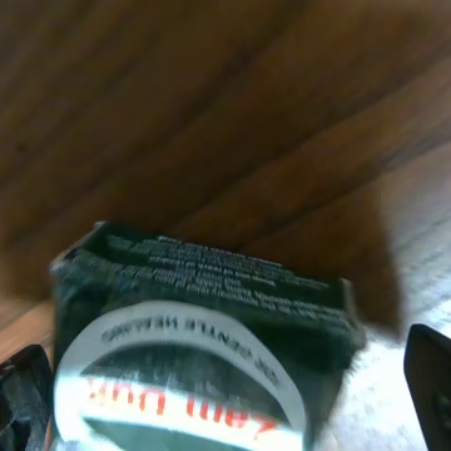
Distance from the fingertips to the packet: 2.1cm.
